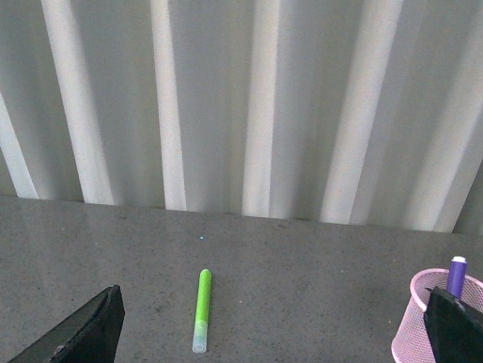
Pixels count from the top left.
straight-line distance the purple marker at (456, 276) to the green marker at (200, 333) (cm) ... 28.5
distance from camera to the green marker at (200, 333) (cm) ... 43.5
